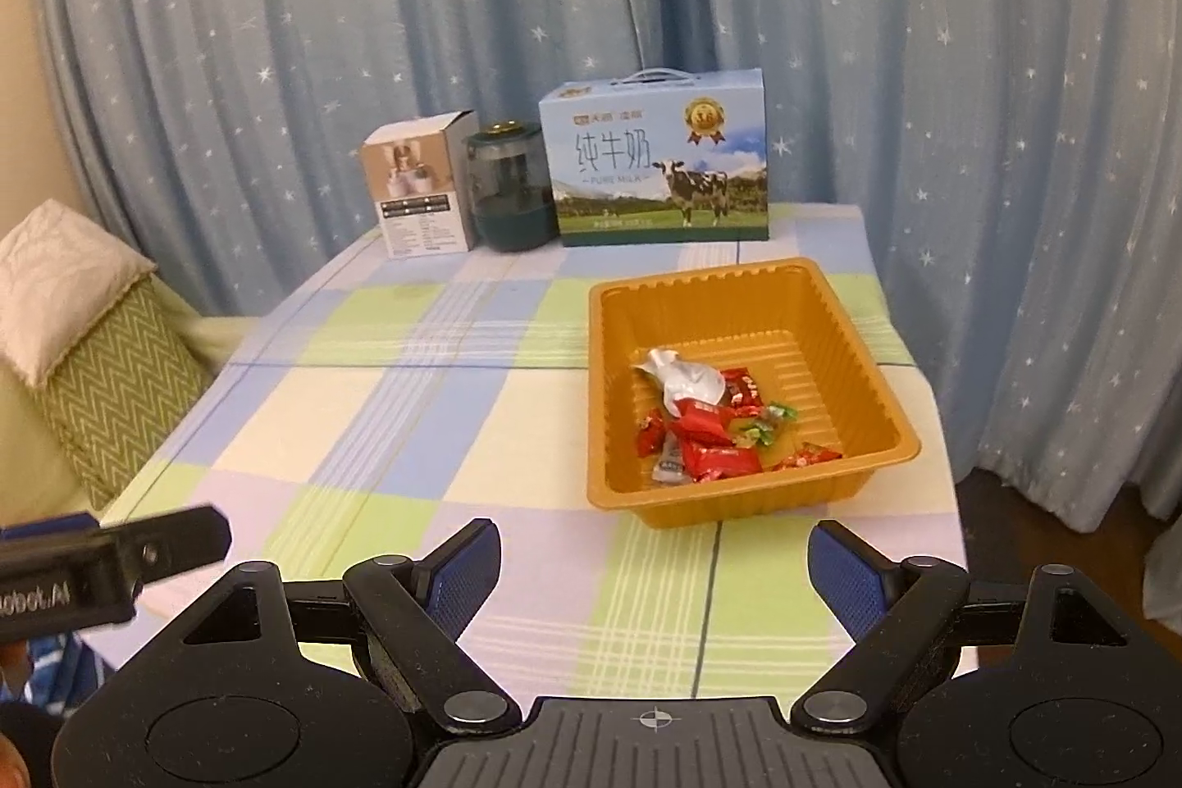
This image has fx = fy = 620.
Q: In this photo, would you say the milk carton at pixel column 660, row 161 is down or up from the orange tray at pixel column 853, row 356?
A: Up
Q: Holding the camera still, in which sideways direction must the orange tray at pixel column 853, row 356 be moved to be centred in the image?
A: Left
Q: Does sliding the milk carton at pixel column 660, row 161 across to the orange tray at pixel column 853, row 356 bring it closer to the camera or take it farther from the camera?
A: Closer
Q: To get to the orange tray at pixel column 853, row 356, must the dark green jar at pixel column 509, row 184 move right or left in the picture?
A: Right
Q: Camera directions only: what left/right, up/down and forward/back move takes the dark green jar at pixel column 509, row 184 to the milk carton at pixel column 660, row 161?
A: 20.1cm to the right, 1.0cm up and 5.0cm back
